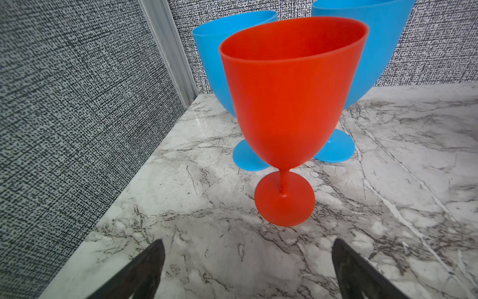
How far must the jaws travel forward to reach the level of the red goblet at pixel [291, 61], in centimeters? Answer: The red goblet at pixel [291, 61]: 1.9 cm.
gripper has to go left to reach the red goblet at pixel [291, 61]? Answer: No.
